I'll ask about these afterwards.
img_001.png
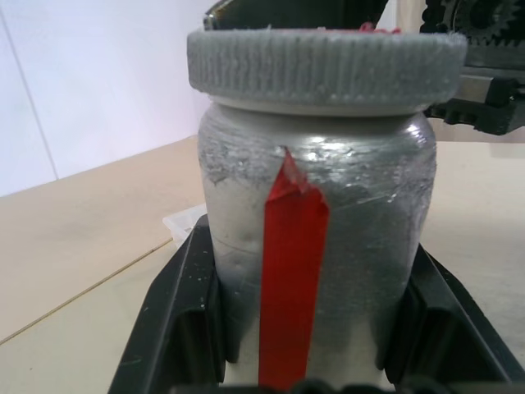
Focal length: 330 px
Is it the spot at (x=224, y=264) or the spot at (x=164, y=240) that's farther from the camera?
the spot at (x=164, y=240)
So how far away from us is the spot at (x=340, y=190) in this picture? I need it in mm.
about 54 millimeters
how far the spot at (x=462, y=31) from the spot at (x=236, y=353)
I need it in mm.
about 105 millimeters
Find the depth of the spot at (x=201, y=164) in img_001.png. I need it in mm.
about 62 millimeters
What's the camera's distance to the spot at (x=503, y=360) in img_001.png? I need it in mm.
about 55 millimeters
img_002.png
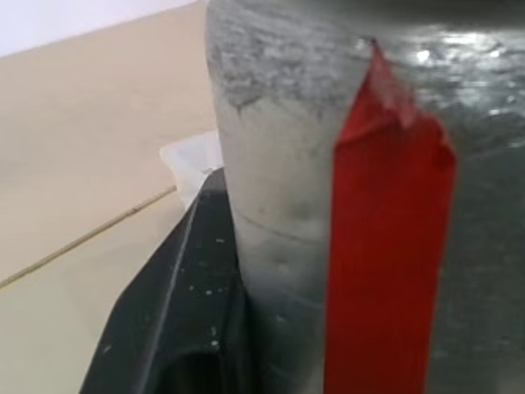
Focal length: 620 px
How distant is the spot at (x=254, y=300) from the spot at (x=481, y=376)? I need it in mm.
about 24 millimeters
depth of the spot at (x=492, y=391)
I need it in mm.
about 61 millimeters
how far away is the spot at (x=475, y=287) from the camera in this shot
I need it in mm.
about 56 millimeters
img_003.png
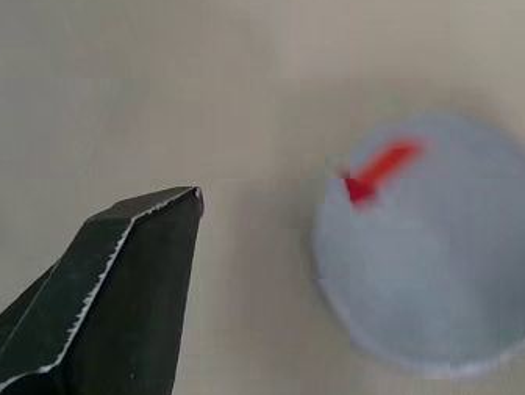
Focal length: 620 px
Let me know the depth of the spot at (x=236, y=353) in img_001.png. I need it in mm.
about 70 millimeters
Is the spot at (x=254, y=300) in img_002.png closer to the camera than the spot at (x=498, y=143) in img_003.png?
yes
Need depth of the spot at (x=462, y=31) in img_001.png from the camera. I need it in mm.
about 91 millimeters
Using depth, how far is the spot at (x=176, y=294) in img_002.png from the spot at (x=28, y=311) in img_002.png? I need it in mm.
about 196 millimeters
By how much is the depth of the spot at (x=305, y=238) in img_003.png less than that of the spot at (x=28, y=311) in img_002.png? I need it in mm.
126 millimeters
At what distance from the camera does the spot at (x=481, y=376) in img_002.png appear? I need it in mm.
about 60 millimeters
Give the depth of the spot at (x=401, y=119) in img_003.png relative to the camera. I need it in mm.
about 122 millimeters
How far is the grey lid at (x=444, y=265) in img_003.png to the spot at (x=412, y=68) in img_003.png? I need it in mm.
about 42 millimeters
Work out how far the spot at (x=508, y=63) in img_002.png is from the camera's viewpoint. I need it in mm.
about 51 millimeters
